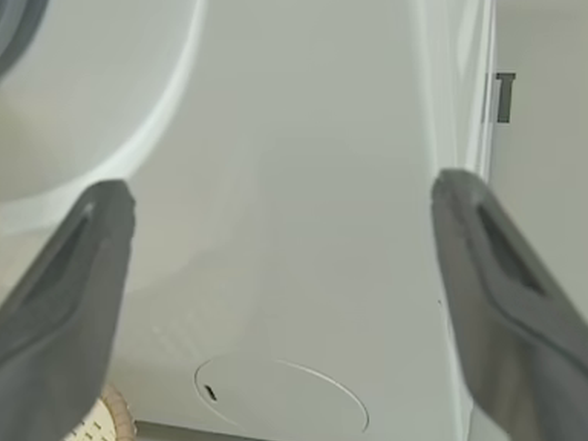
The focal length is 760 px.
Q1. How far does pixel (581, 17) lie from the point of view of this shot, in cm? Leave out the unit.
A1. 81.8

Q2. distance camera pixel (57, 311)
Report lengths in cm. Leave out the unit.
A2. 8.3

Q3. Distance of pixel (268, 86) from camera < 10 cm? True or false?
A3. False.

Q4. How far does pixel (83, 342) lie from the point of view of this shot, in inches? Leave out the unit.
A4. 3.3

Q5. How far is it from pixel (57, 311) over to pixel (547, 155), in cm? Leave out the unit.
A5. 66.8

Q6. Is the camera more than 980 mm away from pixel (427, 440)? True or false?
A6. False.

